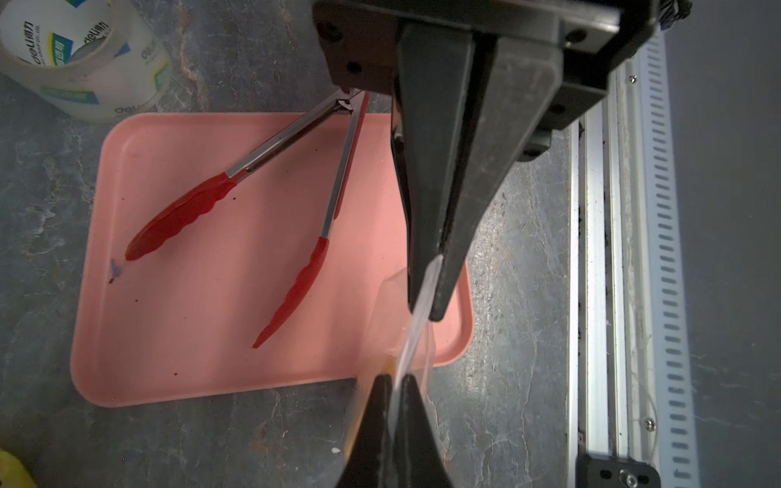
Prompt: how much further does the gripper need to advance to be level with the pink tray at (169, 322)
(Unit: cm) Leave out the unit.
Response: 10.3

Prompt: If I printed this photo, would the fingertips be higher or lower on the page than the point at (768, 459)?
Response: higher

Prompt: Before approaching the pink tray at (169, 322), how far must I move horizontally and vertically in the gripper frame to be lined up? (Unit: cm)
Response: left: 17.9, down: 6.7

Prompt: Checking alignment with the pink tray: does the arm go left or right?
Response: left

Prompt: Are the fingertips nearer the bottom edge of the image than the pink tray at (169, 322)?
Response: yes

